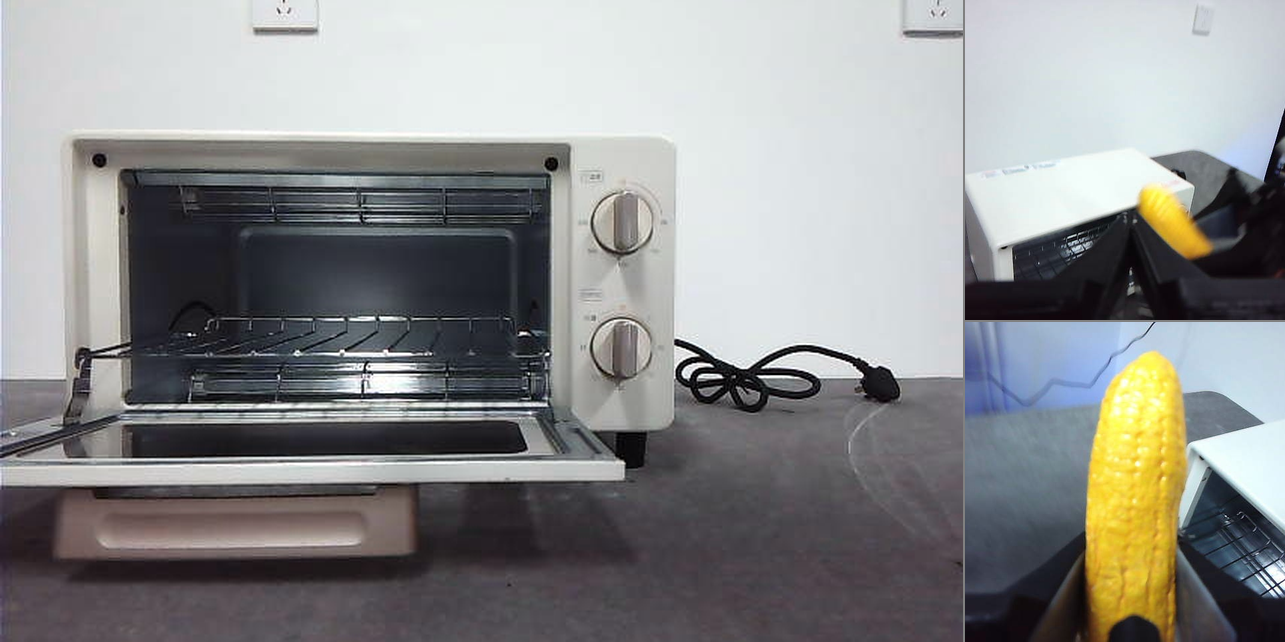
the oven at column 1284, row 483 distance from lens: 293 mm
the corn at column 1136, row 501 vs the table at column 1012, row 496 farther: The table
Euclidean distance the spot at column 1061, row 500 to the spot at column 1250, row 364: 566 mm
